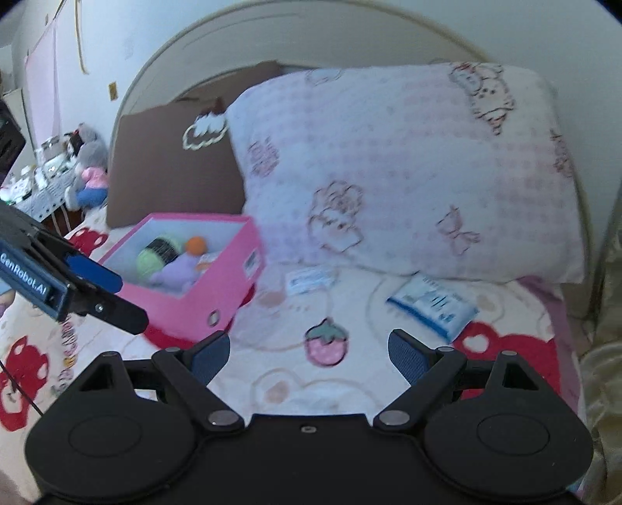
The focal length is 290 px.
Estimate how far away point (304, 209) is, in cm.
50.3
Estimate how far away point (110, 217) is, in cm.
76.4
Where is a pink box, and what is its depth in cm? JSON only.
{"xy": [202, 307], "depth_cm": 39.1}
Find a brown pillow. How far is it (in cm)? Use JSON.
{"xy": [171, 171], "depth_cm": 66.4}
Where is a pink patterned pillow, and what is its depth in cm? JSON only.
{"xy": [408, 175], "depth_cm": 43.1}
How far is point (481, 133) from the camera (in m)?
0.36
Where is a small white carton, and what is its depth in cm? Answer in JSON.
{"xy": [309, 280], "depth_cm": 47.9}
